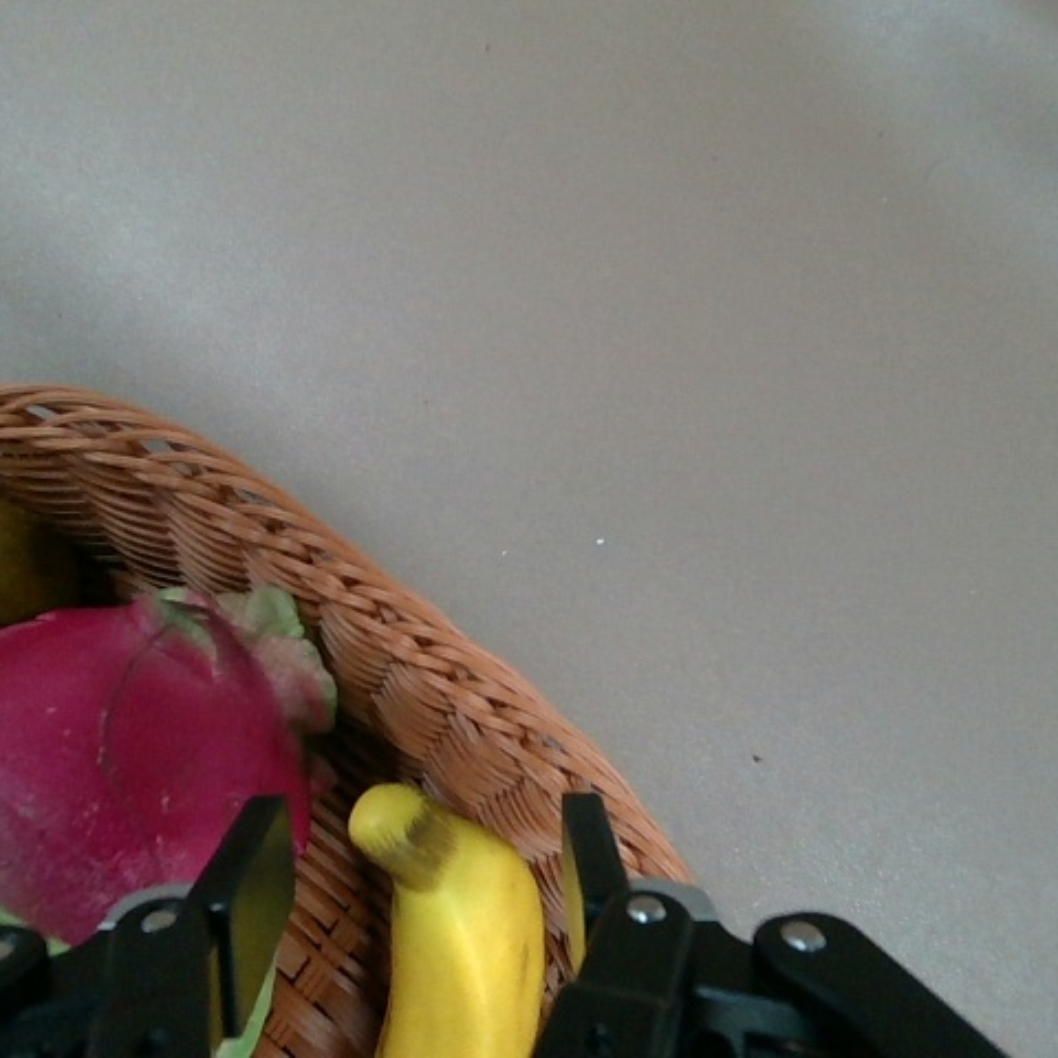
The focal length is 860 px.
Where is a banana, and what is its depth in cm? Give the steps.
Pixel: (461, 937)
Edges: (390, 929), (541, 910)
Size in the image = sqrt((541 - 390)^2 + (929 - 910)^2) = 152 px
Physical size: about 3.6 cm
Distance from the camera = focal length * physical size / size in the image = 860 * 3.6 / 152 = 20.4 cm
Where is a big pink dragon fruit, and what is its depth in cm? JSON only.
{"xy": [36, 783], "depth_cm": 16.5}
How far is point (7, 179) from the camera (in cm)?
30.7
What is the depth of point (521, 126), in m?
0.31
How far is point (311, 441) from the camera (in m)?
0.29
